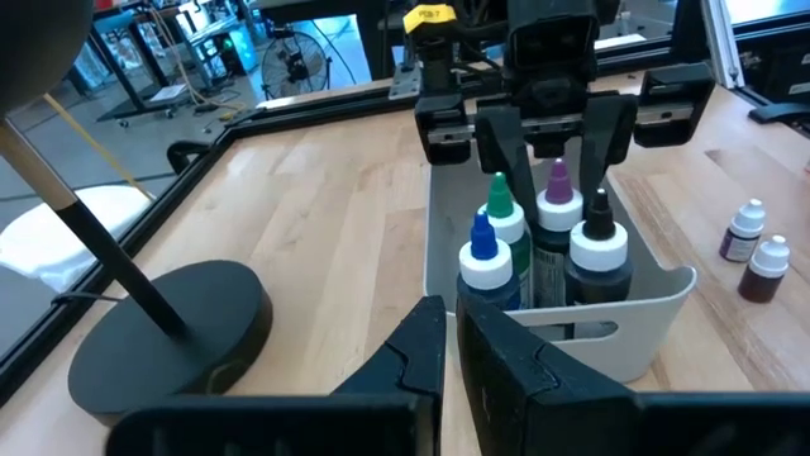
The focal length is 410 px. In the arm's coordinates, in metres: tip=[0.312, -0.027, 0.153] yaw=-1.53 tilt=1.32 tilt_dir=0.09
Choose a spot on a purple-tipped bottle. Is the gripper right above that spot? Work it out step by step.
Purple-tipped bottle: pixel (554, 194)
Spot straight below the gripper: below the picture
Error right in the picture ≈ 0.066 m
Error up in the picture ≈ 0.129 m
Picture right, in the arm's axes = (cos(yaw), sin(yaw)) = (cos(-1.53), sin(-1.53)) = (0.041, -0.999)
Picture up, in the arm's axes = (-sin(yaw), cos(yaw)) = (0.999, 0.041)
Move = error right · picture right + error up · picture up = 0.066 · (0.041, -0.999) + 0.129 · (0.999, 0.041) = (0.132, -0.061) m
New position = tip + move = (0.312, -0.027) + (0.132, -0.061) = (0.444, -0.088) m
Length of the move = √(0.132² + (-0.061)²) = 0.145 m
Lined up (within 0.02 m)? 0.145 ≥ 0.02, so no
